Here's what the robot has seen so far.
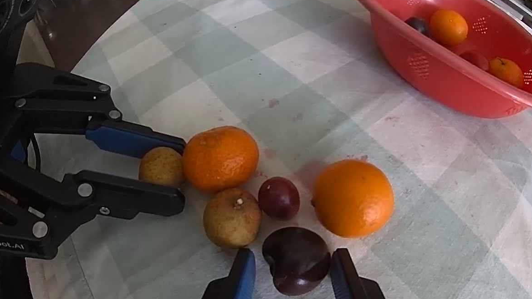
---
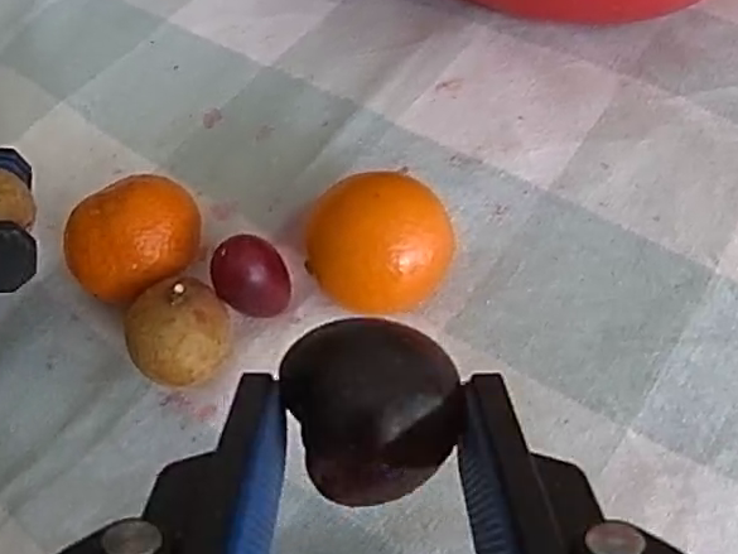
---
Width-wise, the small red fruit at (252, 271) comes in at 0.019 m.
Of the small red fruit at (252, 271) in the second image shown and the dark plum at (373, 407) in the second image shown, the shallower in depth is the dark plum.
